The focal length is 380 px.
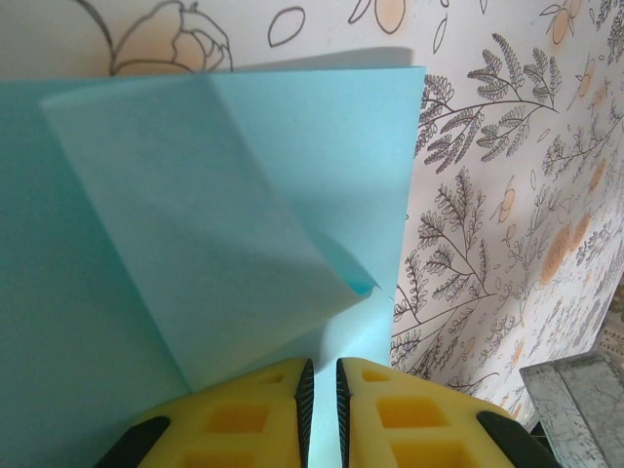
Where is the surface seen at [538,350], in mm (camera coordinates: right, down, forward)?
(170, 88, 287)

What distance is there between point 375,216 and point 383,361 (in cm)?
5.3

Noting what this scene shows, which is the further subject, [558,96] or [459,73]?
[558,96]

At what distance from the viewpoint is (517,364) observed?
253 mm

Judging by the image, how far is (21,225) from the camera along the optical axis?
0.04 metres

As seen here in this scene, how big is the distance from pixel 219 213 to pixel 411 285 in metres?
0.07

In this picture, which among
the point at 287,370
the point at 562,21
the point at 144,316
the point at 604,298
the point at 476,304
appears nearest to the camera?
the point at 144,316

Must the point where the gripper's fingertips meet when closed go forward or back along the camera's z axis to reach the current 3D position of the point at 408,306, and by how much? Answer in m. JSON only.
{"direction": "forward", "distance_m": 0.026}

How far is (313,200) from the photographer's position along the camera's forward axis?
0.07 metres

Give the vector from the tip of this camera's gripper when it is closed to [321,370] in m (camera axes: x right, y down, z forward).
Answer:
(0.000, 0.001, 0.004)

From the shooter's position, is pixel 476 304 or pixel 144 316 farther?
pixel 476 304

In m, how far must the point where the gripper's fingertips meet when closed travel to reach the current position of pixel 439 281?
0.06

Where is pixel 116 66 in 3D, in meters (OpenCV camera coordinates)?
(-0.025, -0.021, 0.047)

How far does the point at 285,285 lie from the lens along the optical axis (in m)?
0.08

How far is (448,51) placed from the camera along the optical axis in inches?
3.56

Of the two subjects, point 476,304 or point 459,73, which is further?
point 476,304

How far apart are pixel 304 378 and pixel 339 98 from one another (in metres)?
0.06

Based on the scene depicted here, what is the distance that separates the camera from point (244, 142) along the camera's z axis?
61mm

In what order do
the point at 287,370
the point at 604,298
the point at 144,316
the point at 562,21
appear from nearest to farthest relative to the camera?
the point at 144,316, the point at 287,370, the point at 562,21, the point at 604,298

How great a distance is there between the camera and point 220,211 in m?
0.06

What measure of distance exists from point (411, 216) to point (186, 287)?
64 mm

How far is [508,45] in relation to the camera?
0.353ft

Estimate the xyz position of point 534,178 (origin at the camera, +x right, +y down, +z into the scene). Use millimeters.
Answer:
(92, -23, 158)

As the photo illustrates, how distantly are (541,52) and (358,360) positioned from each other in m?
0.12

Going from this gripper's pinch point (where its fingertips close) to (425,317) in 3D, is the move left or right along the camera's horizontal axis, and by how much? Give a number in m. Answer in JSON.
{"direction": "right", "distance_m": 0.036}

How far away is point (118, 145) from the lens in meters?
0.05

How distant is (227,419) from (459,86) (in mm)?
94
